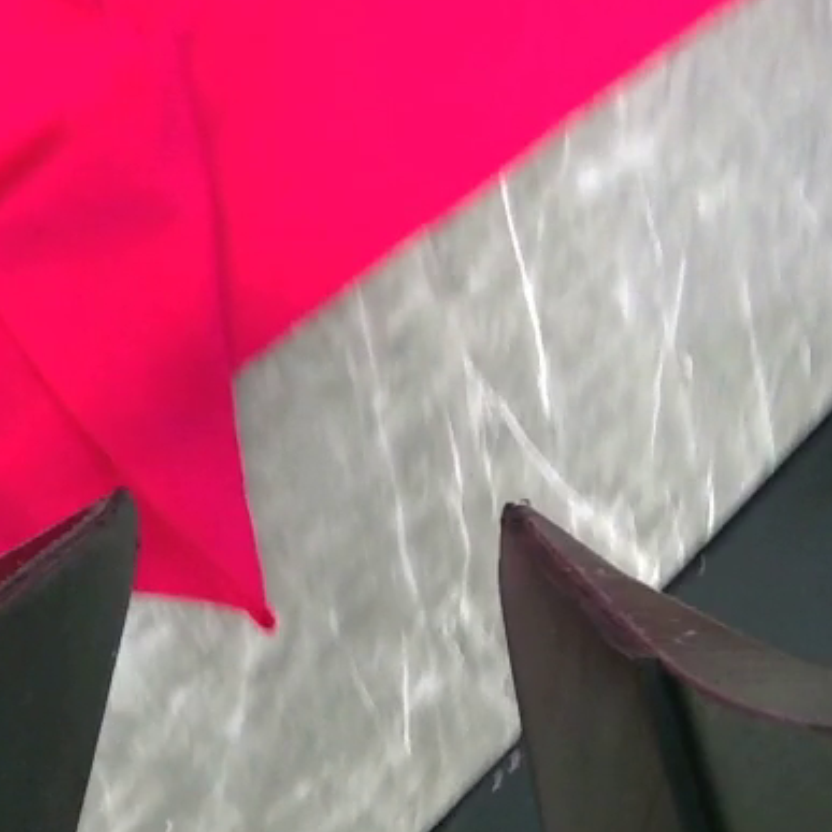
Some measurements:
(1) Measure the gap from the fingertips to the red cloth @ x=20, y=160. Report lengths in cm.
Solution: ~19 centimetres
